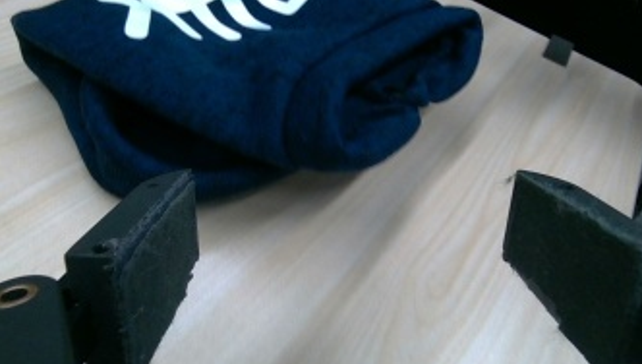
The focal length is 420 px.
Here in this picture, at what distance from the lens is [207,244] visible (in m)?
0.176

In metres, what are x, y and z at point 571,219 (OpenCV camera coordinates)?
(0.047, 0.007, 0.079)

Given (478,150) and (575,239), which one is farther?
(478,150)

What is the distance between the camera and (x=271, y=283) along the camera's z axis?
0.562 feet

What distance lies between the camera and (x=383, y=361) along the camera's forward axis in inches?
6.31

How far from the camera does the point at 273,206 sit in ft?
0.641

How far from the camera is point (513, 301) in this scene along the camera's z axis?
0.189 meters

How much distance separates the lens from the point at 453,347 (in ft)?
0.558

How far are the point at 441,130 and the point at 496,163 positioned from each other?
37 millimetres

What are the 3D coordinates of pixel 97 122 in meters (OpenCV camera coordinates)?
(-0.088, -0.023, 0.163)

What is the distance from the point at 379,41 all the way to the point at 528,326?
143 mm

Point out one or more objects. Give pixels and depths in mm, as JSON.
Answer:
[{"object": "garment", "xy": [262, 62], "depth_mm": 179}]

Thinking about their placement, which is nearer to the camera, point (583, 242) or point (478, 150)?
point (583, 242)

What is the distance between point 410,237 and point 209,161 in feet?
0.325

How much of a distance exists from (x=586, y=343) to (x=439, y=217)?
137 mm

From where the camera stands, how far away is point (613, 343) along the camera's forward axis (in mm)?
71

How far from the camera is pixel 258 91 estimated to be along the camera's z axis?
16.7 cm

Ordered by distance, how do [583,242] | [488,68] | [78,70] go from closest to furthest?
[583,242] < [78,70] < [488,68]
